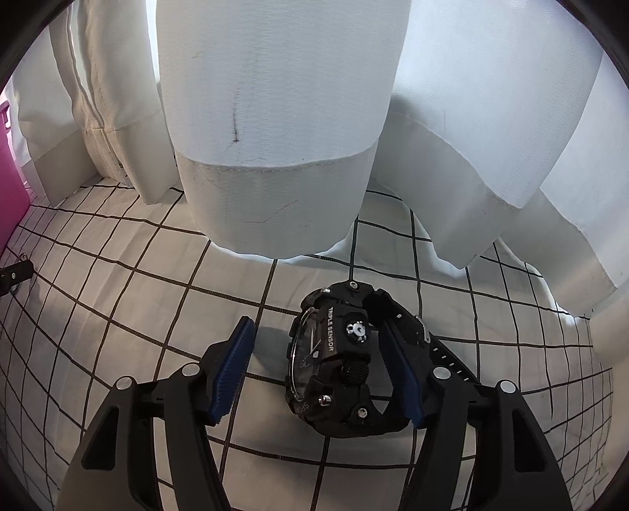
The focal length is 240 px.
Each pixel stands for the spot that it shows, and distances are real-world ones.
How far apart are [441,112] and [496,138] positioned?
4.4cm

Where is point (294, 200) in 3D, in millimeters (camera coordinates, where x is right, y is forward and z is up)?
(-9, 105, 31)

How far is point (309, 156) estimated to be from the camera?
0.273 feet

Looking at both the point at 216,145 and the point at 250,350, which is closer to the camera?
the point at 216,145

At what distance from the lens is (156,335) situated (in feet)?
0.359

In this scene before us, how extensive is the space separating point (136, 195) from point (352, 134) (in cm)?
19.7

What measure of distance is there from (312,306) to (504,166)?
12.5cm

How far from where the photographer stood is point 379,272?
15.1cm

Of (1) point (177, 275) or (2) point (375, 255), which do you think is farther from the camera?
(2) point (375, 255)

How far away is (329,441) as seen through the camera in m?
0.093

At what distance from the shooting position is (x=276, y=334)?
0.121m

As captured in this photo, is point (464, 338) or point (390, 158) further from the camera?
point (390, 158)

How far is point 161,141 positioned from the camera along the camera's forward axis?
13.5cm

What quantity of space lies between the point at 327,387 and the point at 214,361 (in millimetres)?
43

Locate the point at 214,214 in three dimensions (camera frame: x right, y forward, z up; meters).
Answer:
(-0.051, 0.114, 0.028)

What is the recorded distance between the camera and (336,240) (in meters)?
0.149

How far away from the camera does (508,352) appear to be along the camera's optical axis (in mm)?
124

